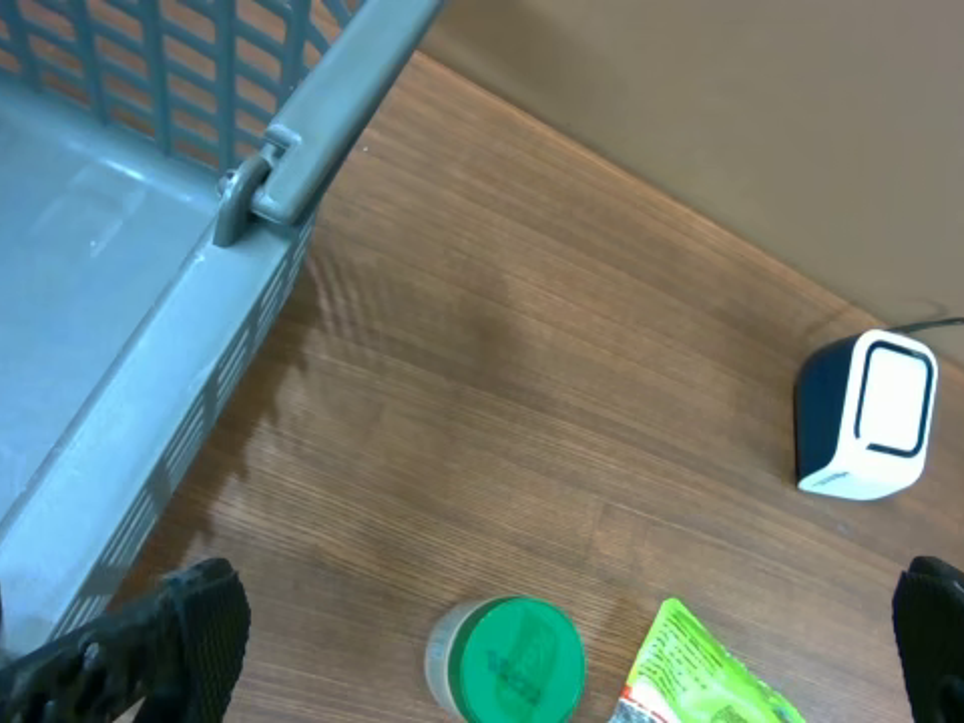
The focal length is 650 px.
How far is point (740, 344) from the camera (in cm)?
55.4
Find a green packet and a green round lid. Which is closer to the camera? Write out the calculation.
Green packet: pixel (689, 683), depth ≈ 41.4 cm
Green round lid: pixel (517, 661), depth ≈ 32.0 cm
Depths: 32.0 < 41.4
Closer to the camera: green round lid
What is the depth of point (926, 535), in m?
0.566
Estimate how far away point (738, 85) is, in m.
0.463
